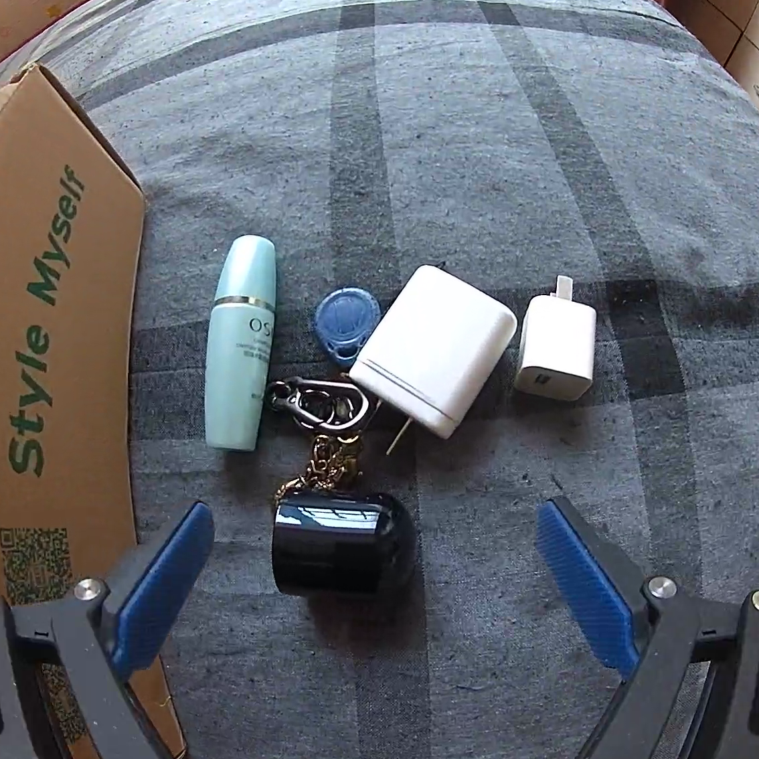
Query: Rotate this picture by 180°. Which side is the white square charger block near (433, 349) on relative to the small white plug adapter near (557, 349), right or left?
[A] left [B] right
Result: B
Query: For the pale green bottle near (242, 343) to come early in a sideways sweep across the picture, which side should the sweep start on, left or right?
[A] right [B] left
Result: B
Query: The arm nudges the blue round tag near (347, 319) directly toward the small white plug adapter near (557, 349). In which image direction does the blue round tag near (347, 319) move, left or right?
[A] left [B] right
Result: B
